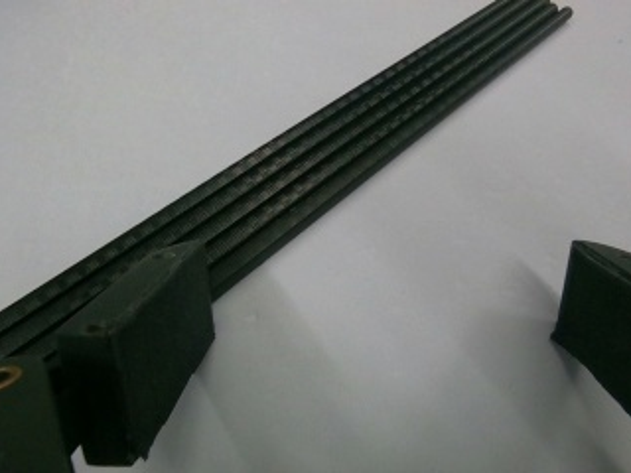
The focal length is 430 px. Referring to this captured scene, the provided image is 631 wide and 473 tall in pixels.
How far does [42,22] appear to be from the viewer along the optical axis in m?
0.161

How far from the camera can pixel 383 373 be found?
94 mm

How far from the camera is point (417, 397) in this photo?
0.298 feet

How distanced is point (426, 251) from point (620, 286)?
0.045 meters

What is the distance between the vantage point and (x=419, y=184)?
4.58 inches

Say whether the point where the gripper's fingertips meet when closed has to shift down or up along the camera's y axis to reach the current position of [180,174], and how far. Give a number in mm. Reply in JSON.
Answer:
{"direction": "up", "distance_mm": 26}

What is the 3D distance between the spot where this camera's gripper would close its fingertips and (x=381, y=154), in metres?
0.032

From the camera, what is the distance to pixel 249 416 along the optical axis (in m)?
0.092

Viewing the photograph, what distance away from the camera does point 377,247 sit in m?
0.109

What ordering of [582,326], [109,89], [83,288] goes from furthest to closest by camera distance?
[109,89] > [83,288] > [582,326]

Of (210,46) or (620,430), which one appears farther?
(210,46)

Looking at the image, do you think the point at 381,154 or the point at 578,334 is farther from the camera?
the point at 381,154

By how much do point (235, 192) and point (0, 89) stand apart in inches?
3.63

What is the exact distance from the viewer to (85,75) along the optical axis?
0.146 meters

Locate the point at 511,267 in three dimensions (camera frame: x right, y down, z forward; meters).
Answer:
(0.049, 0.008, 0.103)

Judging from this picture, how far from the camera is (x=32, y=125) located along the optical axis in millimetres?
137

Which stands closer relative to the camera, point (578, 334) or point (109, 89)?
point (578, 334)

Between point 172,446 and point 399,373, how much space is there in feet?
0.164

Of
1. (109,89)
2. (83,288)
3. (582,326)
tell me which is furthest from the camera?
(109,89)

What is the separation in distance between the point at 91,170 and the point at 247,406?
8.1 cm

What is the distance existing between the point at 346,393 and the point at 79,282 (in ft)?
0.221

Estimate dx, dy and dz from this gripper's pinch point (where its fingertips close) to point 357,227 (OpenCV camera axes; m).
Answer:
(-0.007, -0.011, 0.000)

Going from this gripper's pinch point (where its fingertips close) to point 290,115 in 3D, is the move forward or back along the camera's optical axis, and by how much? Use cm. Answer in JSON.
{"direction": "forward", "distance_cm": 2.0}

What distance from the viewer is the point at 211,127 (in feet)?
0.430

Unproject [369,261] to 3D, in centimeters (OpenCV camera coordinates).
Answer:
(1.4, 0.6, 10.7)

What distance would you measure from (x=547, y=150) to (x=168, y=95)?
117mm

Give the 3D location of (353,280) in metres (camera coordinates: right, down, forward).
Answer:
(0.010, 0.011, 0.105)
